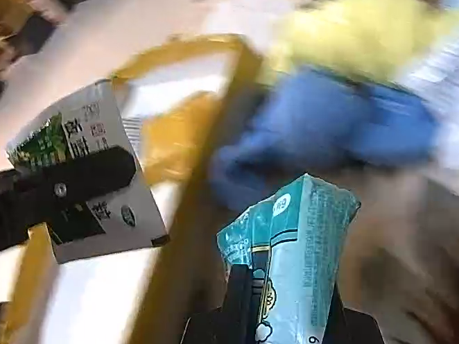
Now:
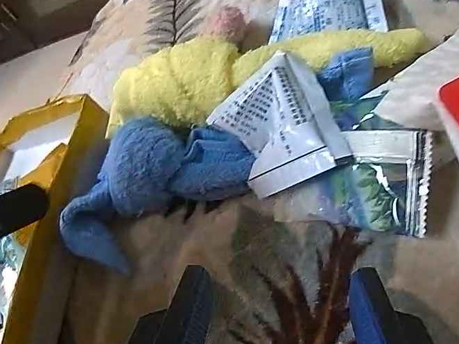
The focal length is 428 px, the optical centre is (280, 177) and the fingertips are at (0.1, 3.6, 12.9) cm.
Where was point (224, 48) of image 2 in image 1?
[411, 5]
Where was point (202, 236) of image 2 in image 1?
[378, 204]
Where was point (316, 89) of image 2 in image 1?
out of view
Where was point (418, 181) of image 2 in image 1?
out of view
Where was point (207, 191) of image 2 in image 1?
[389, 155]
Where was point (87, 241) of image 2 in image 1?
[245, 195]
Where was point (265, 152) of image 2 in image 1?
out of view
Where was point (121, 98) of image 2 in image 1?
[293, 43]
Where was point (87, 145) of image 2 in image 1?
[235, 90]
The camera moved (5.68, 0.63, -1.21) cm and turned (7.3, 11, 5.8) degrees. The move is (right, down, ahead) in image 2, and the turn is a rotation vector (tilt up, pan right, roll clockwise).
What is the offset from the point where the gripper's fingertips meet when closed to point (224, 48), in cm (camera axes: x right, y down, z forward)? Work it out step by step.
In image 1: (411, 5)
Lens distortion: too large to triangulate
Depth ~ 24.7 cm
Right of the camera ~ -3.4 cm
Down from the camera ~ -7.7 cm
From the fingertips = (right, down, depth) - fingertips = (-3.4, -7.7, 24.7) - (0.1, 3.6, 12.9) = (-3.5, -11.3, 11.8) cm
Between the fingers? no
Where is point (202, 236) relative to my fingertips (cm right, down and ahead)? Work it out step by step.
In image 1: (378, 204)
Lens distortion: small
Without the rotation = (378, 204) rotated by (-7.3, -11, -5.8) degrees = (300, 252)
Disparity in x = 300 - 202 = 98 px
Pixels from centre = 300 - 280 = 20 px
Depth = (focal length * move right - pixels from centre * move ahead) / disparity = (428 * 5.68 - 20 * (-1.21)) / 98 = (2431.04 - (-24.2)) / 98 = 2455.24 / 98 = 25.1 cm
Right of the camera = (x - centre x) * depth / focal length = (202 - 280) * 25.1 / 428 = -4.6 cm
Down from the camera = (y - centre y) * depth / focal length = (236 - 177) * 25.1 / 428 = 3.5 cm
From the fingertips = (right, down, depth) - fingertips = (-4.6, 3.5, 25.1) - (0.1, 3.6, 12.9) = (-4.7, -0.1, 12.2) cm
Between the fingers? no
